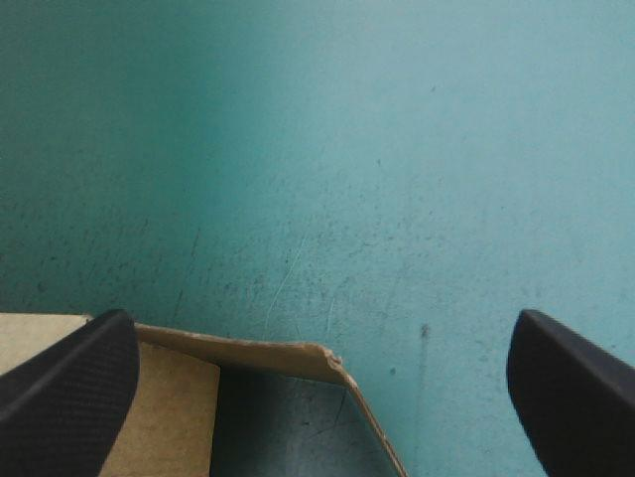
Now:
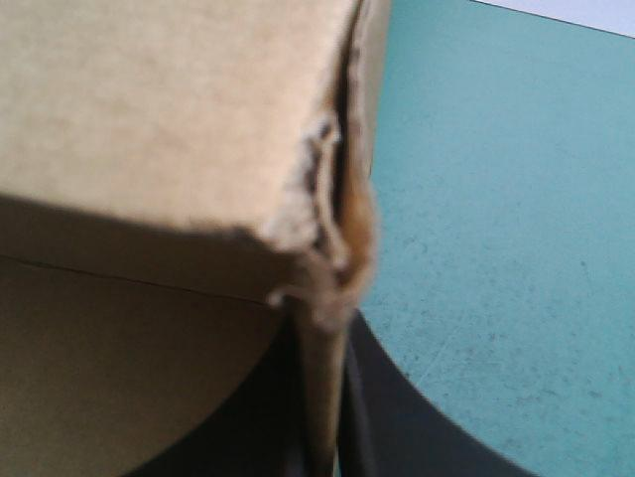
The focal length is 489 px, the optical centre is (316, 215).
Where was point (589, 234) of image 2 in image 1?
[381, 137]
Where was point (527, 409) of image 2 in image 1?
[354, 258]
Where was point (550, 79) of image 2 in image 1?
[346, 20]
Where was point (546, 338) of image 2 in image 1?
[361, 214]
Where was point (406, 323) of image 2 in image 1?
[279, 232]
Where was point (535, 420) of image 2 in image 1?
[359, 263]
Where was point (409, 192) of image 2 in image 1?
[264, 144]
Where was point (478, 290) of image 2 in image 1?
[318, 198]
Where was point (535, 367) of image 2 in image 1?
[356, 233]
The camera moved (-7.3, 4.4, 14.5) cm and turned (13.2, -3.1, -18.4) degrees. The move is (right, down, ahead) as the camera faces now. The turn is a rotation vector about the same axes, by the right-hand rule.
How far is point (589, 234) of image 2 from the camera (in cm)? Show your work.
In image 1: (381, 137)
Lens distortion: small
With the camera's turn undone = (381, 137) rotated by (-13.2, 3.1, 18.4) degrees = (411, 277)
Shift in x = 411 − 589 = -178 px
Pixels from centre = 411 − 316 = 95 px
Depth = (focal length × move right − pixels from centre × move ahead) / shift = (489 × (-7.3) − 95 × 14.5) / (-178) = (-3569.7 − 1377.5) / (-178) = -4947.2 / (-178) = 27.8 cm
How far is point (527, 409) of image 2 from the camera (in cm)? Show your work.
In image 1: (354, 258)
Lens distortion: small
With the camera's turn undone = (354, 258) rotated by (-13.2, 3.1, 18.4) degrees = (348, 390)
Shift in x = 348 − 527 = -179 px
Pixels from centre = 348 − 316 = 32 px
Depth = (focal length × move right − pixels from centre × move ahead) / shift = (489 × (-7.3) − 32 × 14.5) / (-179) = (-3569.7 − 464) / (-179) = -4033.7 / (-179) = 22.5 cm
